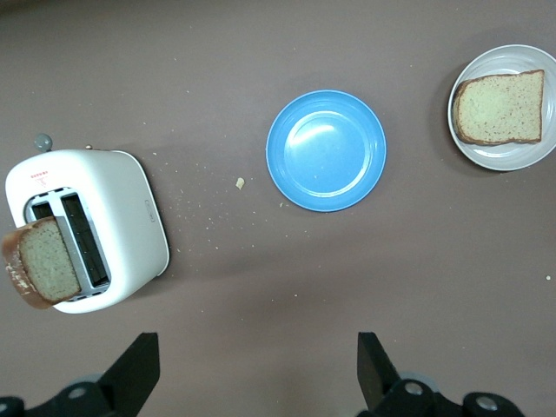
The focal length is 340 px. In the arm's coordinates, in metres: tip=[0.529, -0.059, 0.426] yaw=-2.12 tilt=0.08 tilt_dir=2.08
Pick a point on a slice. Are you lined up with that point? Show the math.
Slice: pixel (39, 267)
Going straight down, the gripper lands at: (284, 208)
Gap right in the image ≈ -0.287 m
Gap up in the image ≈ -0.033 m
Image right, in the arm's axes = (cos(yaw), sin(yaw)) = (cos(-2.12), sin(-2.12)) = (-0.522, -0.853)
Image up, in the arm's axes = (-sin(yaw), cos(yaw)) = (0.853, -0.522)
Move = gap right × image right + gap up × image up = -0.287 × (-0.522, -0.853) + (-0.033) × (0.853, -0.522) = (0.122, 0.262) m
Target = tip + move = (0.529, -0.059) + (0.122, 0.262) = (0.651, 0.203) m
Distance to move = √(0.122² + 0.262²) = 0.289 m
Lined up (within 0.02 m)? 0.289 ≥ 0.02, so no
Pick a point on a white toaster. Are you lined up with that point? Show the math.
White toaster: pixel (97, 195)
Going straight down, the gripper lands at: (284, 208)
Gap right in the image ≈ -0.240 m
Gap up in the image ≈ 0.047 m
Image right, in the arm's axes = (cos(yaw), sin(yaw)) = (cos(-2.12), sin(-2.12)) = (-0.522, -0.853)
Image up, in the arm's axes = (-sin(yaw), cos(yaw)) = (0.853, -0.522)
Move = gap right × image right + gap up × image up = -0.240 × (-0.522, -0.853) + 0.047 × (0.853, -0.522) = (0.165, 0.180) m
Target = tip + move = (0.529, -0.059) + (0.165, 0.180) = (0.694, 0.121) m
Distance to move = √(0.165² + 0.180²) = 0.244 m
Lined up (within 0.02 m)? 0.244 ≥ 0.02, so no
